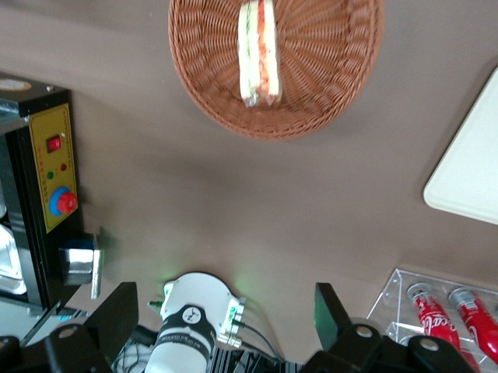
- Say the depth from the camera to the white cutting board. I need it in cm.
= 52.7
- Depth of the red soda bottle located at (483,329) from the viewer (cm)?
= 55.0
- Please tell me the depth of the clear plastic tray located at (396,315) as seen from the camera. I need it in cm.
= 67.9
